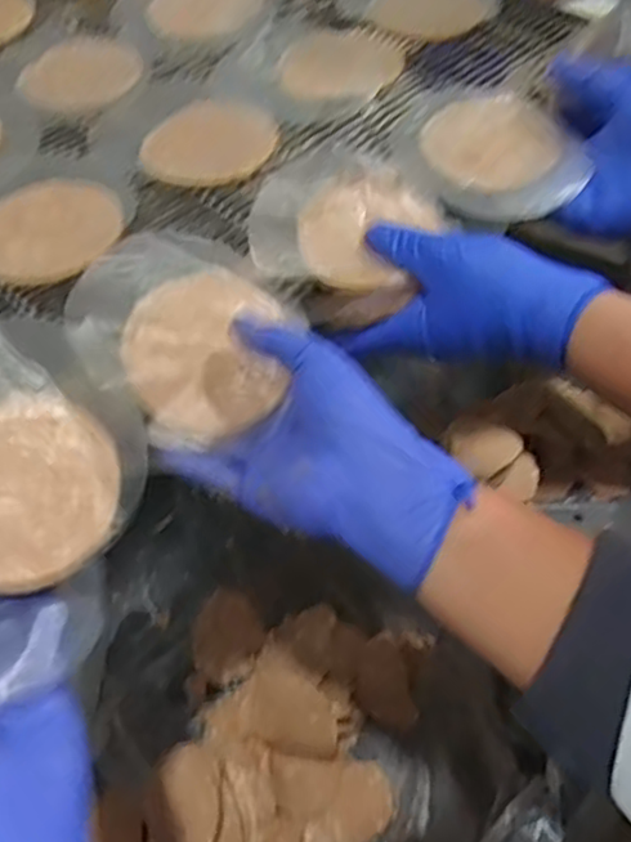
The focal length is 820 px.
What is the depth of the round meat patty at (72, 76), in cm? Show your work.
Edge pixels: (18, 76), (141, 76)
True span ≈ 8.8 cm
Span in pixels = 141 - 18 = 123 px
Distance = focal length × true span / span in pixels = 820 × 8.8 / 123 = 58.7 cm
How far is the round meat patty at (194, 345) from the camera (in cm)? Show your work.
Edge pixels: (204, 270), (204, 445)
True span ≈ 8.8 cm
Span in pixels = 445 - 270 = 175 px
Distance = focal length × true span / span in pixels = 820 × 8.8 / 175 = 41.2 cm
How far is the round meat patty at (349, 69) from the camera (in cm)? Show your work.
Edge pixels: (279, 64), (404, 64)
True span ≈ 8.8 cm
Span in pixels = 404 - 279 = 125 px
Distance = focal length × true span / span in pixels = 820 × 8.8 / 125 = 57.7 cm
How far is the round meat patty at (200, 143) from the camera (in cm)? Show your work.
Edge pixels: (141, 143), (278, 143)
True span ≈ 8.7 cm
Span in pixels = 278 - 141 = 137 px
Distance = focal length × true span / span in pixels = 820 × 8.7 / 137 = 52.1 cm
